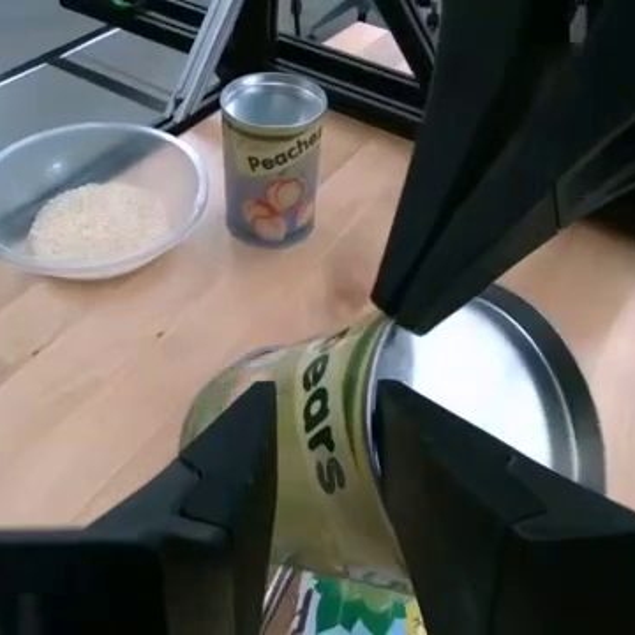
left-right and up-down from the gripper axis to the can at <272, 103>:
1 cm left; 6 cm up
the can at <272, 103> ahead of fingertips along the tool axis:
29 cm
